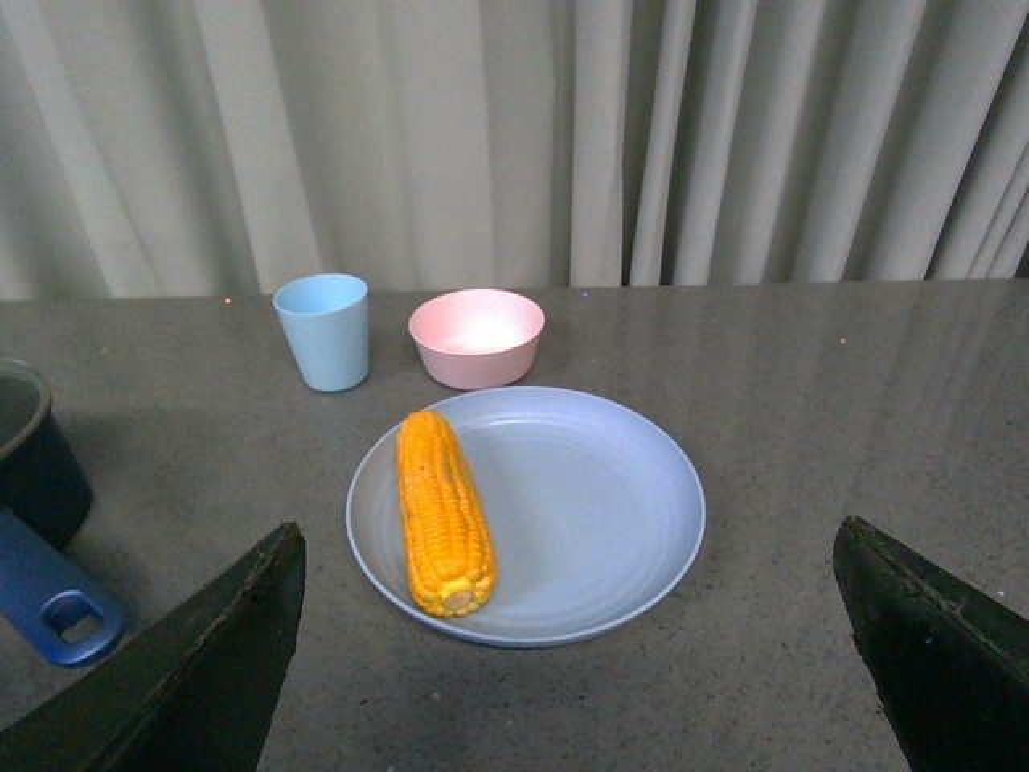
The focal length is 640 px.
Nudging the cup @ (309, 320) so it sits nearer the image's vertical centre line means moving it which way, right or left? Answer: right
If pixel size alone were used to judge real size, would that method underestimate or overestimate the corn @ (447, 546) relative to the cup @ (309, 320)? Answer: overestimate
